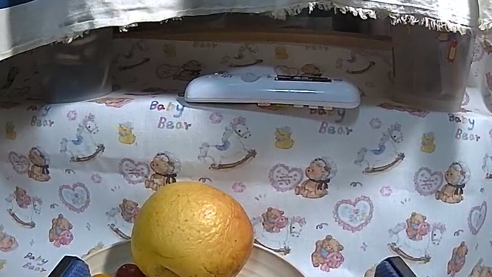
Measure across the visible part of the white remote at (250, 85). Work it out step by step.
Real size ~ 13.7 cm
Edges: (188, 83), (359, 90)
Size in pixels = sqrt((359 - 188)**2 + (90 - 83)**2) = 171 px
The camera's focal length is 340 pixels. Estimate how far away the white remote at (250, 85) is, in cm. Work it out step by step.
Depth = focal length * real size / size in pixels = 340 * 13.7 / 171 = 27.2 cm
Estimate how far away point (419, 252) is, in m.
0.267
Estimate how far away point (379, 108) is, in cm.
27.2
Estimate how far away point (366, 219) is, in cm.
29.0
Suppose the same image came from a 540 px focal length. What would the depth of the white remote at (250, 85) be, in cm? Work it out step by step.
Depth = focal length * real size / size in pixels = 540 * 13.7 / 171 = 43.3 cm
